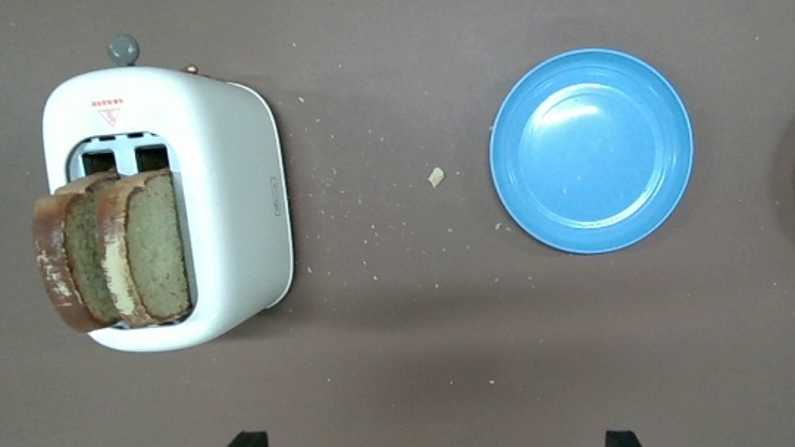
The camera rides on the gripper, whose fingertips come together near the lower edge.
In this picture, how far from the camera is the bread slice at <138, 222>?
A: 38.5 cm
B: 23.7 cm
A
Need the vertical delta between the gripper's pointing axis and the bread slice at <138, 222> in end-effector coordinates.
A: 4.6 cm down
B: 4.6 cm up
B
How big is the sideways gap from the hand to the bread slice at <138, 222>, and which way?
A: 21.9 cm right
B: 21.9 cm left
B
